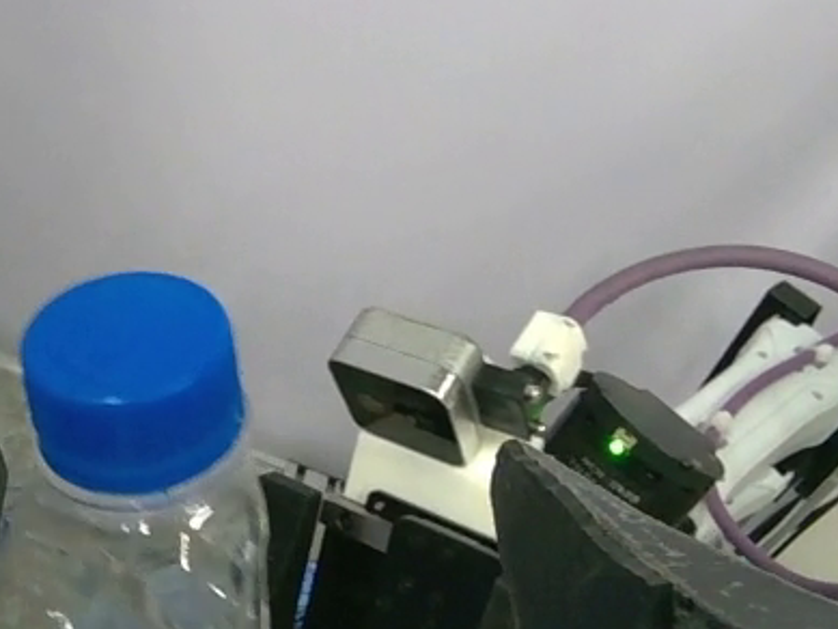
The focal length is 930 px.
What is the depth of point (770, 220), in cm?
67.3
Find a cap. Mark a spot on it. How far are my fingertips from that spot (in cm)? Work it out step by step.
Where the fingertips would meet: at (243, 455), depth ~ 14.9 cm
Cap: at (128, 360), depth ~ 12.0 cm
Forward = object depth - fingertip depth = 12.0 - 14.9 = -2.9 cm
Right of the fingertips ~ -1.4 cm
Down from the fingertips ~ -1.6 cm
Total distance = sqrt(forward**2 + right**2 + down**2) = sqrt((-2.9)**2 + (-1.4)**2 + (-1.6)**2) = 3.6 cm
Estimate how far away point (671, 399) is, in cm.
76.4
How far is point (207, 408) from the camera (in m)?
0.12
